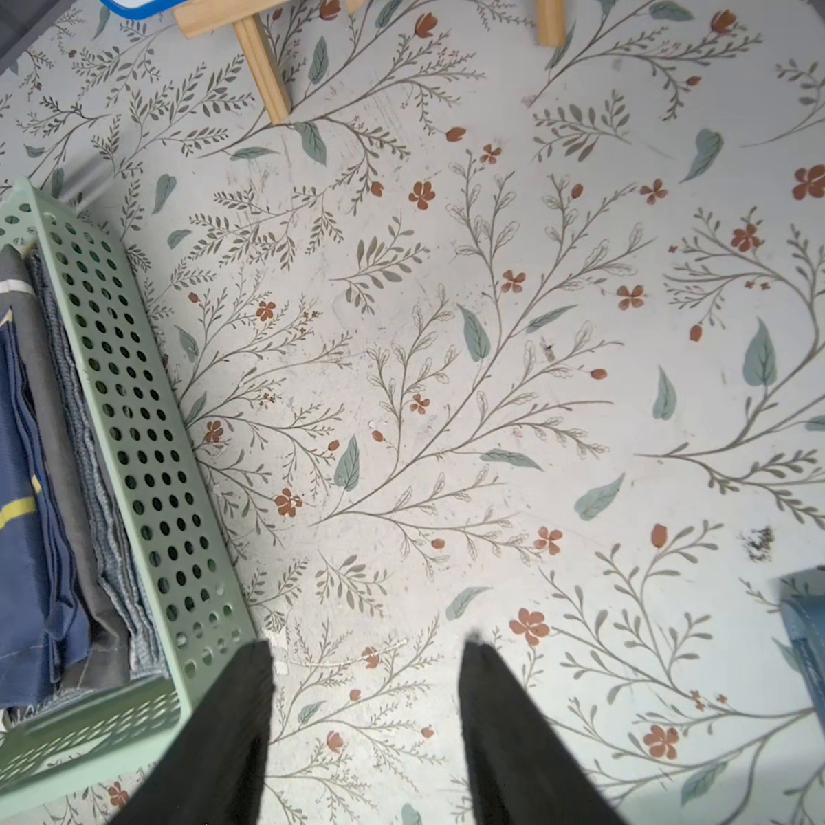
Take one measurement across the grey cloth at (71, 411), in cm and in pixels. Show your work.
True size ~ 27.8 cm
Edges: (26, 261), (151, 676)
Size in pixels = sqrt((151 - 26)**2 + (676 - 261)**2) = 433 px
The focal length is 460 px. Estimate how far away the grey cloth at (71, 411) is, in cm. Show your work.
Depth = focal length * true size / size in pixels = 460 * 27.8 / 433 = 29.5 cm
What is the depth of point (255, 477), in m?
0.327
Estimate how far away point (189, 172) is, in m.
0.363
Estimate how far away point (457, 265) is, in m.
0.291
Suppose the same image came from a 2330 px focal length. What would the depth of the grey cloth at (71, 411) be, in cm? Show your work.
Depth = focal length * true size / size in pixels = 2330 * 27.8 / 433 = 149.6 cm
